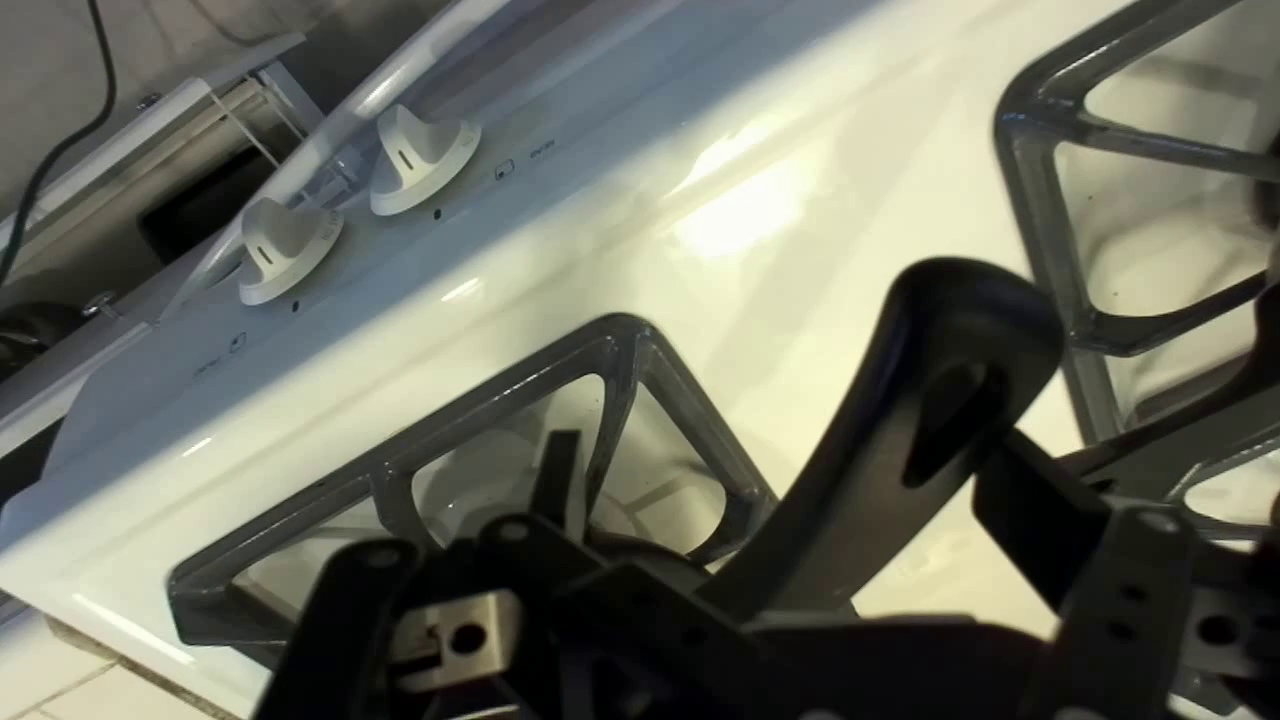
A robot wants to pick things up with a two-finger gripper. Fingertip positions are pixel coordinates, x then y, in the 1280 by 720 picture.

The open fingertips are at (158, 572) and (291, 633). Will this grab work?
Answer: No

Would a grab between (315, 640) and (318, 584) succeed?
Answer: No

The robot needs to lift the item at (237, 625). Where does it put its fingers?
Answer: [[146, 596], [305, 612]]

